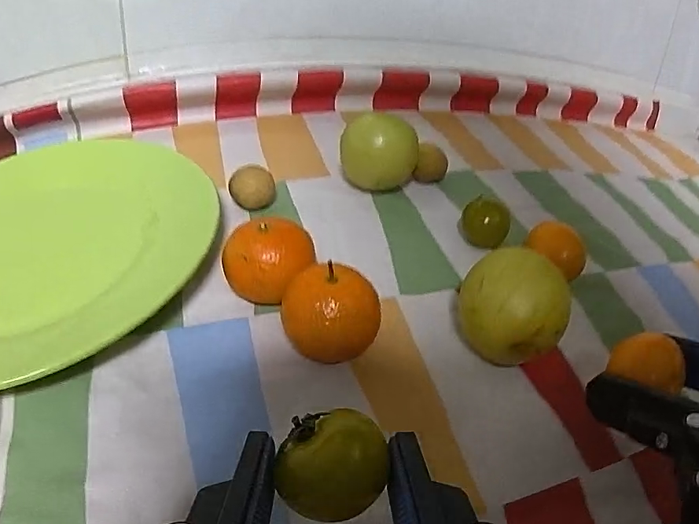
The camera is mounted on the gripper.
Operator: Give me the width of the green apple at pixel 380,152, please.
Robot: Approximately 4.8 cm.
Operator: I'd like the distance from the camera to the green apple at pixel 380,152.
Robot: Approximately 26.7 cm.
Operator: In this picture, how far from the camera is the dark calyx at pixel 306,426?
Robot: Approximately 11.0 cm.
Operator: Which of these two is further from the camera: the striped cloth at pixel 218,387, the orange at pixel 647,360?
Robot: The striped cloth.
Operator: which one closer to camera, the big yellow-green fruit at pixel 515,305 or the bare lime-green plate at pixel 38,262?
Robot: The big yellow-green fruit.
